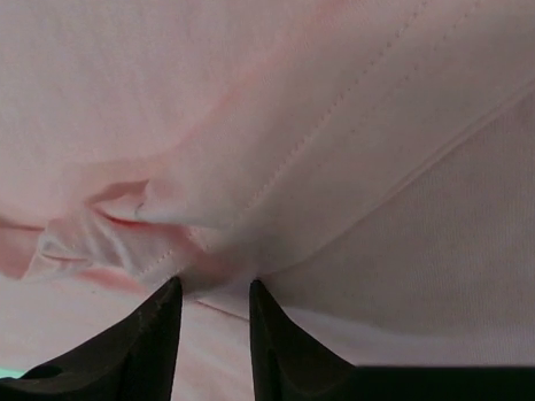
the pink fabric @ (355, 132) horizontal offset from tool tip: right by 1.4 inches
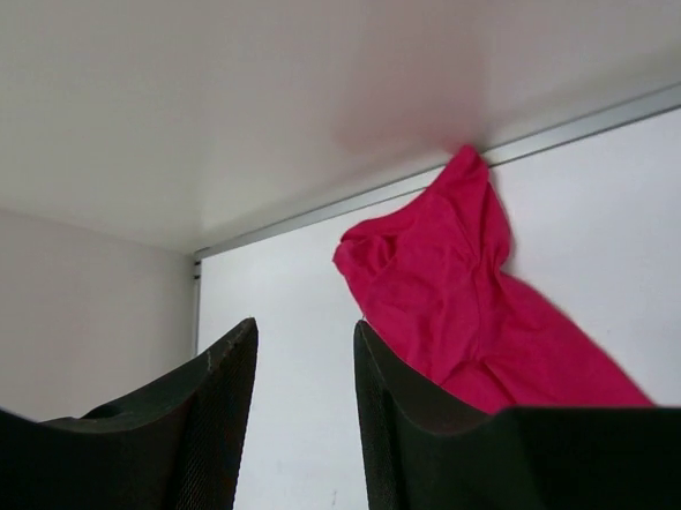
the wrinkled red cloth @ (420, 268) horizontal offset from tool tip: right by 5.1 inches
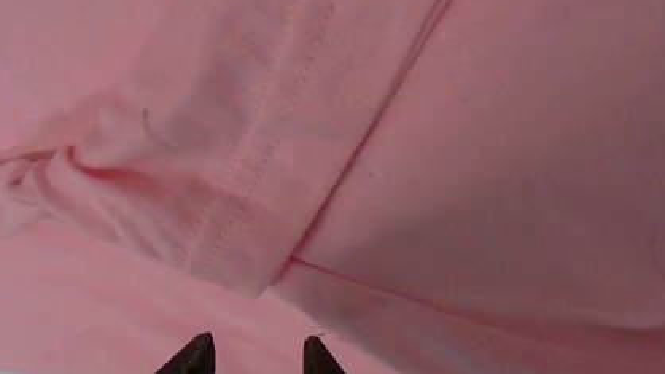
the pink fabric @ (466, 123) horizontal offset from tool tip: right by 1.7 inches
